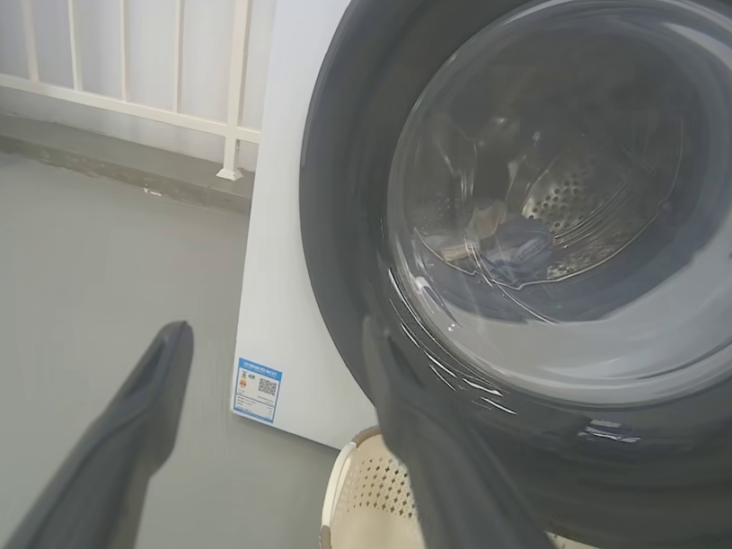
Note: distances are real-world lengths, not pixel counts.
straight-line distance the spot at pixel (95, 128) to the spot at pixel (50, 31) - 28.7 cm.
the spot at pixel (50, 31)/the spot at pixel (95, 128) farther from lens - The spot at pixel (95, 128).
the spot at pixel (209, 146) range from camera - 121.7 cm.
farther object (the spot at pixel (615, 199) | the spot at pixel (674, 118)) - The spot at pixel (615, 199).
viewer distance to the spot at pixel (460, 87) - 41.5 cm.
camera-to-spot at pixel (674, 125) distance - 41.1 cm.
